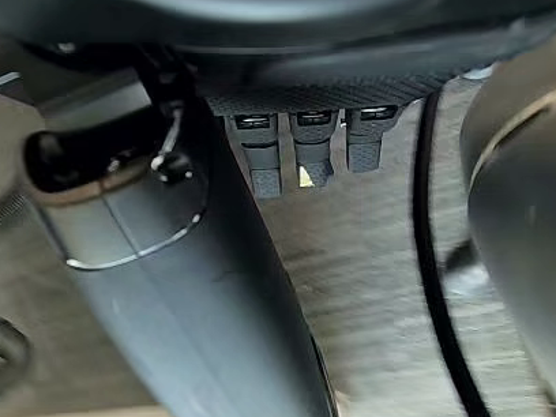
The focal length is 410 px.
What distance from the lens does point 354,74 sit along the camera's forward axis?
0.068 metres

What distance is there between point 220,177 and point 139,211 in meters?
0.015

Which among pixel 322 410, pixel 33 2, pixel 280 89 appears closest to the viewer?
pixel 33 2

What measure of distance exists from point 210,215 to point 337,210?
26.53 inches

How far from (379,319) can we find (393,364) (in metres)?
0.095

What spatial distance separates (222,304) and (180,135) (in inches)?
1.26

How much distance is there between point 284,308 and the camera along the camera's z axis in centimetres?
8.8

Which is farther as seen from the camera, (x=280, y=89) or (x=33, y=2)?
(x=280, y=89)

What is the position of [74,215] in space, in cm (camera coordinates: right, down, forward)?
(-3.1, 0.1, 6.2)

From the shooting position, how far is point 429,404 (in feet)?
2.544

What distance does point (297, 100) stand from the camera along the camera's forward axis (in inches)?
3.07

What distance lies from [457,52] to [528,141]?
0.100 meters

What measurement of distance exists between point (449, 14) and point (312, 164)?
4.38 inches

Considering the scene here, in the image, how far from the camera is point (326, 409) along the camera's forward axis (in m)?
0.107

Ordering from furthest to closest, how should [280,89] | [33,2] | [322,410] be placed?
1. [322,410]
2. [280,89]
3. [33,2]

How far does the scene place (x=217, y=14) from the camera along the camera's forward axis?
0.169 feet

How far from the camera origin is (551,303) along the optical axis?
125mm

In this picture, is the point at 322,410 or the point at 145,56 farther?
the point at 322,410

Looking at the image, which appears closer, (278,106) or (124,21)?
(124,21)

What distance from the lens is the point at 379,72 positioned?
69 millimetres

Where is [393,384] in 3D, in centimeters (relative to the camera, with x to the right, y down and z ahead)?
(21.9, 33.8, 78.8)

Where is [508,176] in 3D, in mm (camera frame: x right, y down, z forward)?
(81, -11, 149)

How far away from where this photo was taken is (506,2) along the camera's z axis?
0.057 meters
